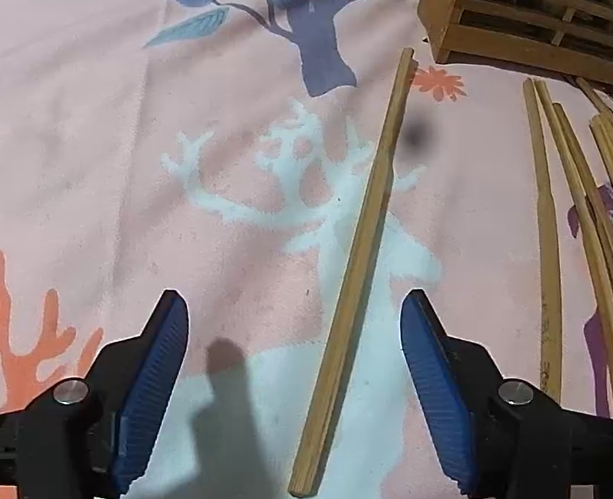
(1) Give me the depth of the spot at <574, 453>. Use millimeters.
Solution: approx. 71 mm
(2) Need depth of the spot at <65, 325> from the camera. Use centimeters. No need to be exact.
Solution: approx. 14 cm
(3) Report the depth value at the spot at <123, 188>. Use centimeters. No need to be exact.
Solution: approx. 17 cm
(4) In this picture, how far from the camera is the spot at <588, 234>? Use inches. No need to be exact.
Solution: approx. 7 in
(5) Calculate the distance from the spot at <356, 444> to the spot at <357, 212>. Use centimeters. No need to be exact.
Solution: approx. 8 cm
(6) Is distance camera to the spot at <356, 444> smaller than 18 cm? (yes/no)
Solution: yes
